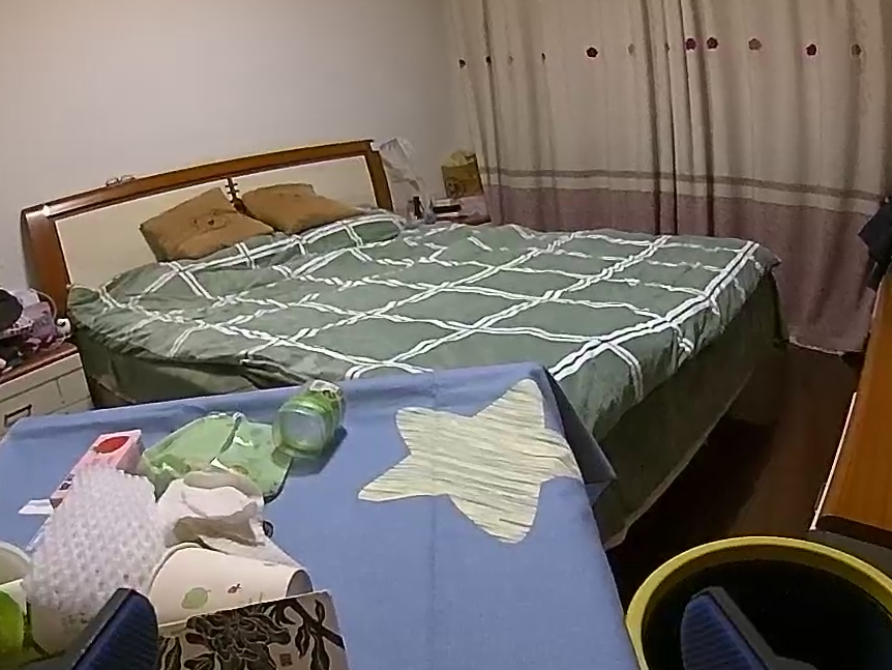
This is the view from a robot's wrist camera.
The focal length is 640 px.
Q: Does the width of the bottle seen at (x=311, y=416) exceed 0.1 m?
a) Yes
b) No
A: b) No
